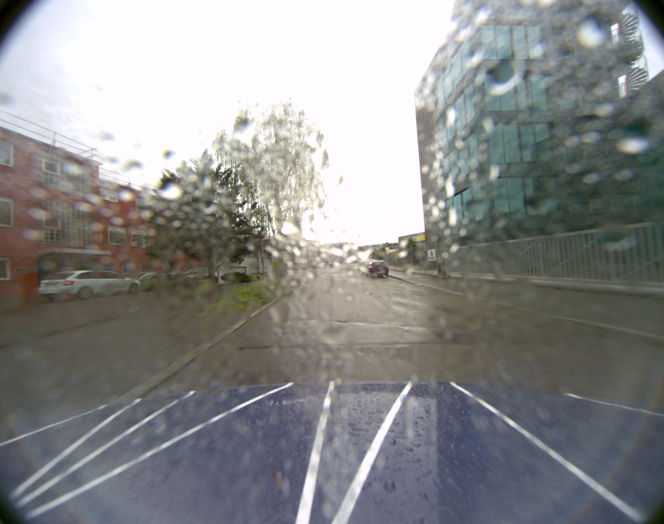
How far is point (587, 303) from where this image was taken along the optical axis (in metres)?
7.05

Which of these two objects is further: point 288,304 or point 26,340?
point 288,304

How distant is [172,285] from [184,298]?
6618mm

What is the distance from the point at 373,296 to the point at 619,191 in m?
23.0

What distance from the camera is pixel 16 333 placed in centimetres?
562

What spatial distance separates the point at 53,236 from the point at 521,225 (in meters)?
31.5

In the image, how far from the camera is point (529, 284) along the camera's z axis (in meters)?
9.98

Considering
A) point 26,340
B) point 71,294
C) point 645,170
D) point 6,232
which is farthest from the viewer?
point 645,170

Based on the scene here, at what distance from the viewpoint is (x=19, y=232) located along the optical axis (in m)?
13.0

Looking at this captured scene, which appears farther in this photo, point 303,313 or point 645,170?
point 645,170

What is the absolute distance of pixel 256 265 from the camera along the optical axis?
41.3 m

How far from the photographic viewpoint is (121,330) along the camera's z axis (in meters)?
5.90

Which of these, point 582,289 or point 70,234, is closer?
point 582,289

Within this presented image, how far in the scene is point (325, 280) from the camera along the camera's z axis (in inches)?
813

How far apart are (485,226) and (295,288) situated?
1489 centimetres

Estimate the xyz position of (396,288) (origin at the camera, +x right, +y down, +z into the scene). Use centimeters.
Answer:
(360, 136, 1335)

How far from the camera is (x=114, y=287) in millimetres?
12927

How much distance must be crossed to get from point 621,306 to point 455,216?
1623cm

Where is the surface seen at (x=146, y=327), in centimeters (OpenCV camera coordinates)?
(-490, 166, 611)

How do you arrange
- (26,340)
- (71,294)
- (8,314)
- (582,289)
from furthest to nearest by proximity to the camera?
(71,294) → (8,314) → (582,289) → (26,340)

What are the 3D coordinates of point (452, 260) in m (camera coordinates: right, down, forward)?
(7.97, -0.27, 15.64)

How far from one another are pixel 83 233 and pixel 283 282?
1420 cm

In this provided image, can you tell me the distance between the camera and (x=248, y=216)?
14502 millimetres
